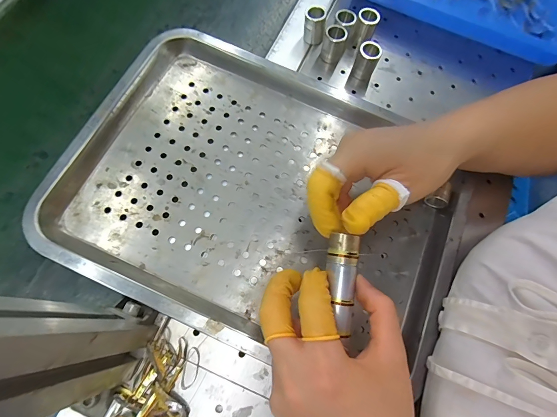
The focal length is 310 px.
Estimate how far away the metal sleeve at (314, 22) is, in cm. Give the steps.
Edge pixels: (316, 5), (313, 45)
Physical span ≈ 4.4 cm
Span in the image = √((316 − 313)² + (45 − 5)²) = 40 px
Distance from the camera = focal length × physical span ÷ span in the image = 310 × 4.4 ÷ 40 = 34.1 cm
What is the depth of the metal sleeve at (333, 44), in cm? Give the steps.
Edge pixels: (339, 25), (329, 64)
Physical span ≈ 4.3 cm
Span in the image = √((339 − 329)² + (64 − 25)²) = 40 px
Distance from the camera = focal length × physical span ÷ span in the image = 310 × 4.3 ÷ 40 = 33.3 cm
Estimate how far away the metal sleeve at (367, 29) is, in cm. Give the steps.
Edge pixels: (364, 7), (359, 45)
Physical span ≈ 4.3 cm
Span in the image = √((364 − 359)² + (45 − 7)²) = 38 px
Distance from the camera = focal length × physical span ÷ span in the image = 310 × 4.3 ÷ 38 = 35.1 cm
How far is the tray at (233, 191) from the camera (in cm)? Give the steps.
Edge pixels: (42, 179), (433, 347)
Physical span ≈ 39.5 cm
Span in the image = √((433 − 42)² + (347 − 179)²) = 426 px
Distance from the camera = focal length × physical span ÷ span in the image = 310 × 39.5 ÷ 426 = 28.7 cm
